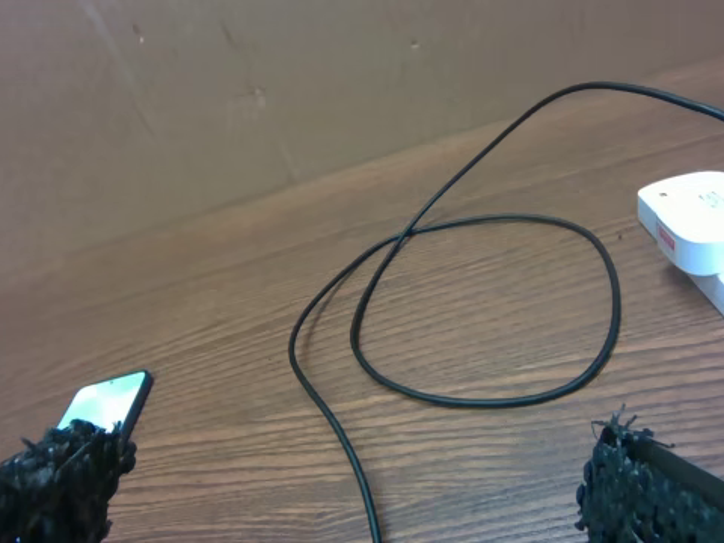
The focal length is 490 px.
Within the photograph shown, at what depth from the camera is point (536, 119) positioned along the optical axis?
1.829 ft

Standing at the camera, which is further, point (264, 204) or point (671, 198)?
point (264, 204)

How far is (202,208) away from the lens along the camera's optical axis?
681 mm

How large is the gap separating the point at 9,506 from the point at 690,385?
29.2 centimetres

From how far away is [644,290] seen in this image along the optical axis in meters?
0.314

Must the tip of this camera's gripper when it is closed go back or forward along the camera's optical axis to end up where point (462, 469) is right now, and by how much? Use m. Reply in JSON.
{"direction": "forward", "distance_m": 0.167}

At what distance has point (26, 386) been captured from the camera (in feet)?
1.568

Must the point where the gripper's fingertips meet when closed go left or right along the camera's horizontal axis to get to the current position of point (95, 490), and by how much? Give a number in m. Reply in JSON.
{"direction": "left", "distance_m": 0.046}

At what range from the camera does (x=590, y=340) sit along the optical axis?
11.80 inches

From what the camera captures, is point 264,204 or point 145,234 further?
point 145,234

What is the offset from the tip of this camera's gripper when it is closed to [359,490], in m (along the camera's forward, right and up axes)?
(0.178, 0.000, -0.088)

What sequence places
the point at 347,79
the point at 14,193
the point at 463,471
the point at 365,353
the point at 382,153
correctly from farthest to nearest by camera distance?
the point at 14,193
the point at 382,153
the point at 347,79
the point at 365,353
the point at 463,471

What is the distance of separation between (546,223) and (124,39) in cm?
50.8

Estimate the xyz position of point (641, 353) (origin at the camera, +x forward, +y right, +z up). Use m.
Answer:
(0.280, 0.160, -0.047)

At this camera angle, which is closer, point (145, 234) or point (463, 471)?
point (463, 471)

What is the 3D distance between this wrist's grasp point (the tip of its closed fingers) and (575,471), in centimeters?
19.3

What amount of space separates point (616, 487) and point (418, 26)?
0.547 m

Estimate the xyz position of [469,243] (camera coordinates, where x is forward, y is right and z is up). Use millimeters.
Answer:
(416, 91, 24)

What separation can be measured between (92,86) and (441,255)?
48.2cm

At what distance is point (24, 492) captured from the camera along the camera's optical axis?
2.69 inches

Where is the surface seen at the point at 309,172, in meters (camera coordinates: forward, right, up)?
(0.642, -0.068, 0.130)

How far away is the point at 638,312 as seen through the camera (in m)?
0.302

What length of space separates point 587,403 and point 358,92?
44.3cm

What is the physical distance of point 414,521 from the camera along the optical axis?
0.820ft

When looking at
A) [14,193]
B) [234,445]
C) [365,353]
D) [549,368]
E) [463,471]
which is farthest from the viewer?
[14,193]

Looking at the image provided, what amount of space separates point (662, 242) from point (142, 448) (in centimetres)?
37.9

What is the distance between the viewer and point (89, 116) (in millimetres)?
612
